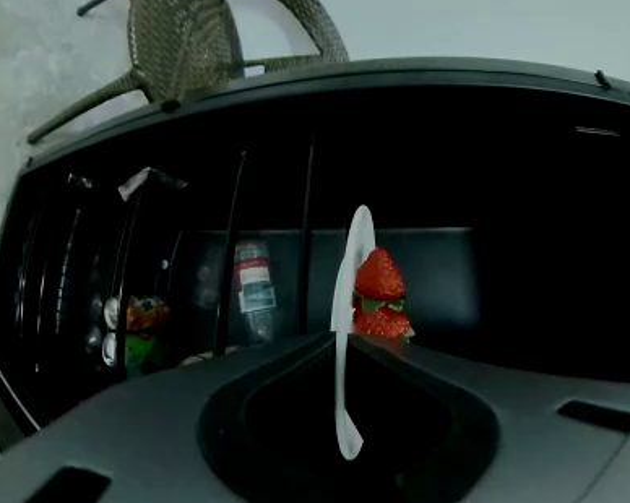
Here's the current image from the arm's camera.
1. Which one's further back, the point at column 155, row 286 or the point at column 411, row 276?
1) the point at column 155, row 286 2) the point at column 411, row 276
1) the point at column 155, row 286
2. The bottle seen at column 252, row 288 — depth?
1) 228.1 cm 2) 41.2 cm 3) 72.9 cm 4) 128.9 cm
2) 41.2 cm
3. Find the distance between the point at column 155, row 286 and the bottle seen at column 252, row 288.
1) 16.6 cm 2) 26.2 cm 3) 41.3 cm 4) 10.5 cm
2) 26.2 cm
4. Give the depth of the point at column 174, row 116 relative to the camera.
1) 10.7 cm 2) 18.6 cm
2) 18.6 cm
5. What distance separates the point at column 257, row 72 from the camera?
1) 23.4 cm 2) 93.6 cm 3) 37.2 cm 4) 59.0 cm
4) 59.0 cm
6. Which lies at the greater depth: the point at column 166, row 57 or the point at column 307, row 31?
1) the point at column 166, row 57 2) the point at column 307, row 31
2) the point at column 307, row 31
